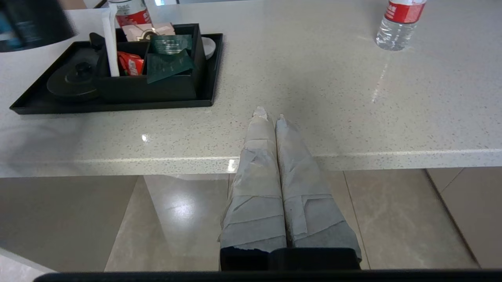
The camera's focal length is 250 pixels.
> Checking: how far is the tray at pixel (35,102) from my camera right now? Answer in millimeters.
414 mm
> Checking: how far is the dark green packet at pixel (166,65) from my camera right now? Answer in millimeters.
369 mm
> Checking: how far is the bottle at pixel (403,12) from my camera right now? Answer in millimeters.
424 mm
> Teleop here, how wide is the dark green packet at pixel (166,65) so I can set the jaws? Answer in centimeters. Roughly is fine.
3 cm
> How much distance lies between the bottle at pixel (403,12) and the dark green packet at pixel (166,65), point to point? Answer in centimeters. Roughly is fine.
40 cm
